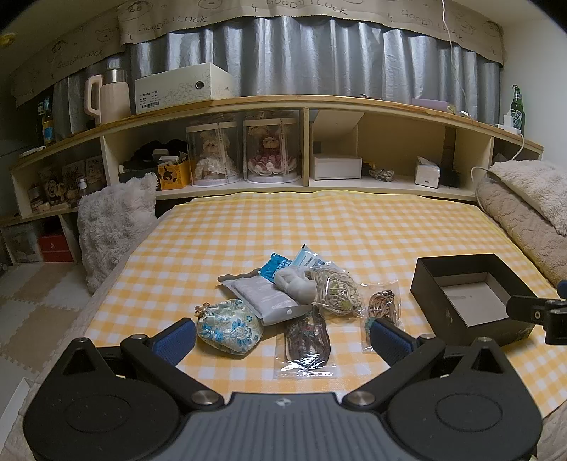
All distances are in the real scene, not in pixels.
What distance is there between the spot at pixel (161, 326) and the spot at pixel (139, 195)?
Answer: 21.4 inches
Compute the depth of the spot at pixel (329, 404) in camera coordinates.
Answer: 2.3 inches
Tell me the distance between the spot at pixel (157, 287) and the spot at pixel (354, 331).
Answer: 13.4 inches
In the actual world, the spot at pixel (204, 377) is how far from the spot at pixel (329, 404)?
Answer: 11.1 inches
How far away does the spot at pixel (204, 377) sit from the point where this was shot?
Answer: 11.5 inches
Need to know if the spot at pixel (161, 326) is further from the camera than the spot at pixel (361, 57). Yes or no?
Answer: no
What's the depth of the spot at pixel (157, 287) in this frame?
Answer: 17.0 inches
